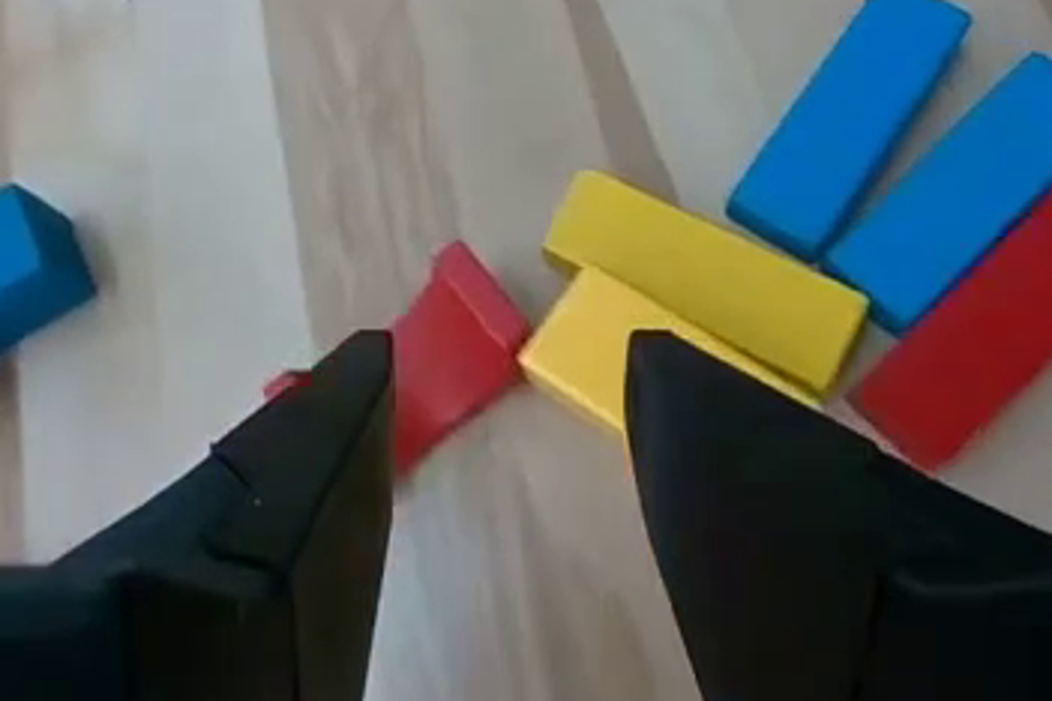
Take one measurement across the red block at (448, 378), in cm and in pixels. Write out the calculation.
Actual span ≈ 3.0 cm
Edges: (402, 319), (476, 413)
Span in pixels = sqrt((476 - 402)^2 + (413 - 319)^2) = 120 px
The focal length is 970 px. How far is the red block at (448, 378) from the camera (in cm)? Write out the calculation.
Distance = focal length * actual span / span in pixels = 970 * 3.0 / 120 = 24.2 cm
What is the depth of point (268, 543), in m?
0.062
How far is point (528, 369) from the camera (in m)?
0.219
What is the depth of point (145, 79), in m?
0.303
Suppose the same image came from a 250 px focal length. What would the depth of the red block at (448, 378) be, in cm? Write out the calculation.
Distance = focal length * actual span / span in pixels = 250 * 3.0 / 120 = 6.2 cm
